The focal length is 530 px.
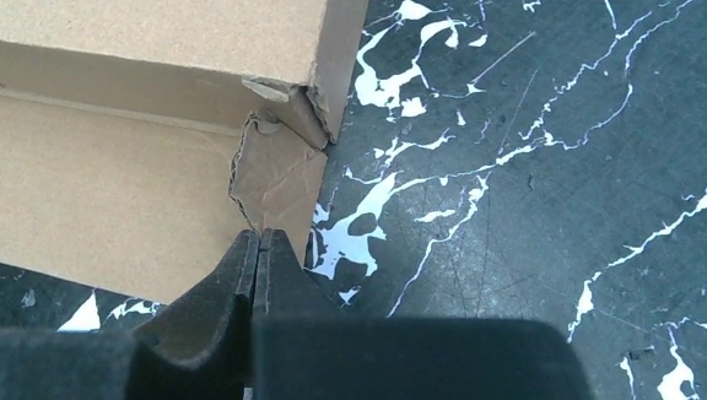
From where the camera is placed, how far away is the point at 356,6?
6.23 inches

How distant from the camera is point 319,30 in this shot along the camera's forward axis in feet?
0.383

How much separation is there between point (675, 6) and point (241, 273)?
159mm

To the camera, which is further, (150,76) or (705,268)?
(705,268)

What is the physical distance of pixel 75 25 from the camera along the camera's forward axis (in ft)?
0.389

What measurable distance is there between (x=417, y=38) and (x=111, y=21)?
0.328ft

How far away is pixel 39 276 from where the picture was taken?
0.583 feet

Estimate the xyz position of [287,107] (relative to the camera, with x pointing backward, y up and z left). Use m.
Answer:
(-0.134, 0.024, 0.017)

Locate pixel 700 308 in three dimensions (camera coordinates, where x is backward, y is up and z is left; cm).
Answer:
(-16.5, -3.1, -9.8)

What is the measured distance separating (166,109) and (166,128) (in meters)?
0.013

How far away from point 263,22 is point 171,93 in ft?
0.136

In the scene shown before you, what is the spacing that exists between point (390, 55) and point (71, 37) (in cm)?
10.1

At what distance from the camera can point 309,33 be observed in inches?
4.57

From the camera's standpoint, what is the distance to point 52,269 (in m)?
0.176

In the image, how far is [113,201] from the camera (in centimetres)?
17.6

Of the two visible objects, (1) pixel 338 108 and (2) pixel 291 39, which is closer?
(2) pixel 291 39

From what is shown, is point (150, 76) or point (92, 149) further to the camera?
point (92, 149)

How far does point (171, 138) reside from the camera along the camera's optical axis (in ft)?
0.577

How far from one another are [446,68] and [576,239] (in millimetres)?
66

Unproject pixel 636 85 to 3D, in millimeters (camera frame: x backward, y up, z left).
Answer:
(-173, 36, -86)

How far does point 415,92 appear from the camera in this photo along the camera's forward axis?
0.582 ft
